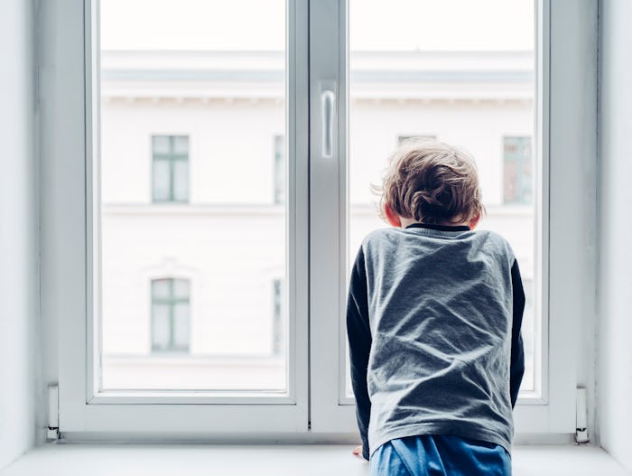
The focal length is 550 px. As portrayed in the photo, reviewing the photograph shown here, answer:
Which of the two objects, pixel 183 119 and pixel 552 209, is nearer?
pixel 552 209

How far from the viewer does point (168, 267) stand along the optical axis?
2.48 meters

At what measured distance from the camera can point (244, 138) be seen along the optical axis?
2.62m

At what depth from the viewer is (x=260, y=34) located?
1111mm

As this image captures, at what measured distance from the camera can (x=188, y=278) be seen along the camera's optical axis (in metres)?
2.77

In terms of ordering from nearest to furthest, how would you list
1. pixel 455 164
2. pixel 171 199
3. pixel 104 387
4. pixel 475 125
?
pixel 455 164, pixel 104 387, pixel 475 125, pixel 171 199

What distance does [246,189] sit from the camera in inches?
104

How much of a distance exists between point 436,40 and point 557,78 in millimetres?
250

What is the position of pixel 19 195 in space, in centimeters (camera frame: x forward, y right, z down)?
(99, -53, -8)

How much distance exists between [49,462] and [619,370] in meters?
1.01

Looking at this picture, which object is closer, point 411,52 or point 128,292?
point 411,52

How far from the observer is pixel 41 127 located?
3.44 feet

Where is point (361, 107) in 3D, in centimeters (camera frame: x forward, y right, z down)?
(111, 9, -26)

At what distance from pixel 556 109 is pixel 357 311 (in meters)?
0.53

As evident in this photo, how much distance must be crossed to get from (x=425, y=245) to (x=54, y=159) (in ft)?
2.34

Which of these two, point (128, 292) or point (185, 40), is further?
point (128, 292)

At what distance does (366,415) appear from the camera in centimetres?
90

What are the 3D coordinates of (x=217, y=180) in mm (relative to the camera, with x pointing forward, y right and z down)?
(3363, -600, -351)

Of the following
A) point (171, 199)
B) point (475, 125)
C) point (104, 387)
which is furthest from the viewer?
point (171, 199)

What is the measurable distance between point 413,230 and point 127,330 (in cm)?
97

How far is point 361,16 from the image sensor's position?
1073mm

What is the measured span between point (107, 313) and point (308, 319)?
414mm

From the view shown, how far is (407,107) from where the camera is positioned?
1.18m
